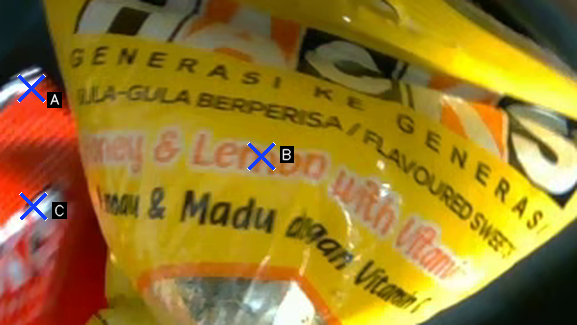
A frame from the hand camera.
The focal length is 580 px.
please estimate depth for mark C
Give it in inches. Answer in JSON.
{"result_in": 5.8}
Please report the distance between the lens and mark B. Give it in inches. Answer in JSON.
{"result_in": 3.5}
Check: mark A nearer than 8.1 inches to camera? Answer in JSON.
{"result": true}
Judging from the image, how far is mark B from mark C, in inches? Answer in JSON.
{"result_in": 3.5}
